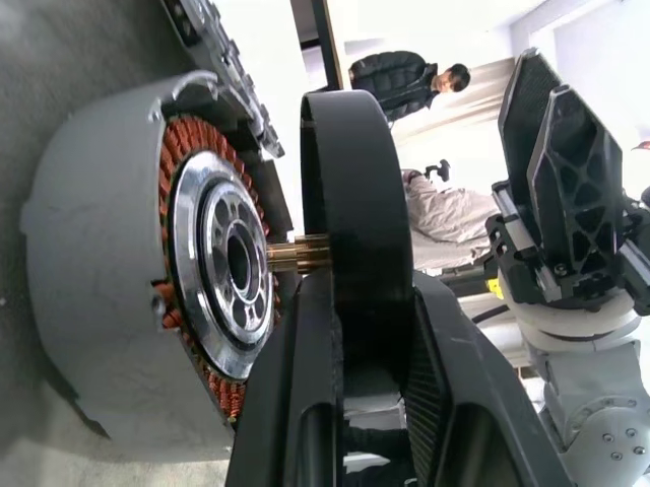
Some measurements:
From the viewpoint, the spot at pixel (x=533, y=169) is farther than the rotor @ (x=351, y=193) by approximately 4.7cm.
From the viewpoint, the spot at pixel (x=544, y=73) is farther than the spot at pixel (x=213, y=240) by approximately 4.7cm.
From the viewpoint, the spot at pixel (x=526, y=248) is farther than the spot at pixel (x=189, y=249) by approximately 8.3cm.
From the viewpoint, the spot at pixel (x=628, y=464) is farther than the spot at pixel (x=288, y=321) by approximately 13.0cm.
Going straight from the spot at pixel (x=288, y=321) to the spot at pixel (x=526, y=248) covers 13.1cm.
Measured in 3D, the distance from the rotor @ (x=351, y=193) to the spot at pixel (x=628, y=464) is 23.5cm.
